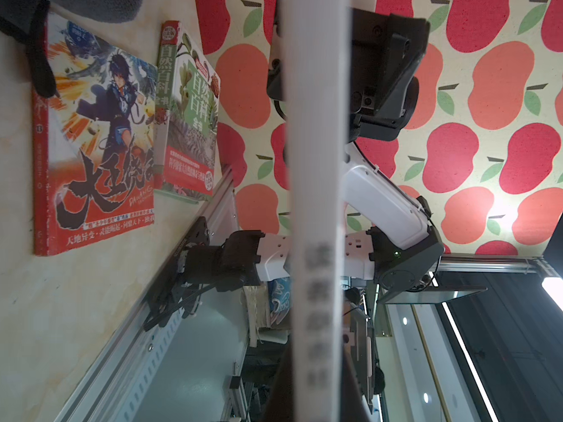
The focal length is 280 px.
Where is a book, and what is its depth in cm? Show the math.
Location: (92, 123)
Opposite edges: (91, 243), (96, 36)
Apparent size = √((96 − 91)² + (243 − 36)²) = 207 px
Actual size ≈ 20.3 cm
Depth = focal length × actual size ÷ apparent size = 280 × 20.3 ÷ 207 = 27.5 cm
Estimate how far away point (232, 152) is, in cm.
76.1
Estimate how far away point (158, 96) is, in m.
0.416
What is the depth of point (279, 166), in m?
0.771
